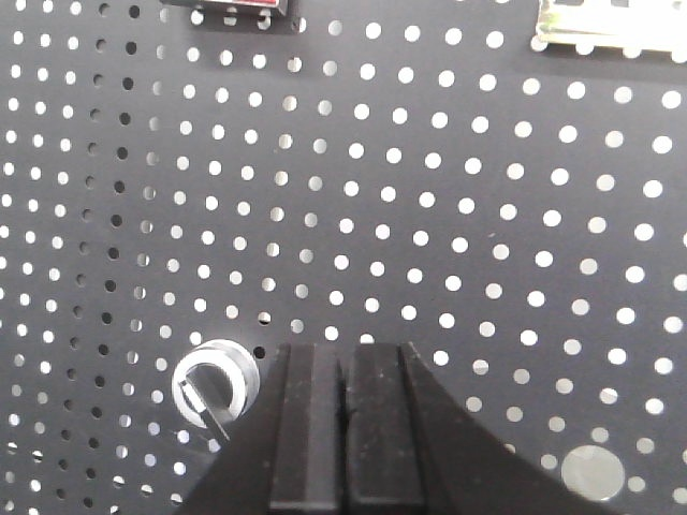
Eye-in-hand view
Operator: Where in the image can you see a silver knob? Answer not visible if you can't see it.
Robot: 214,381
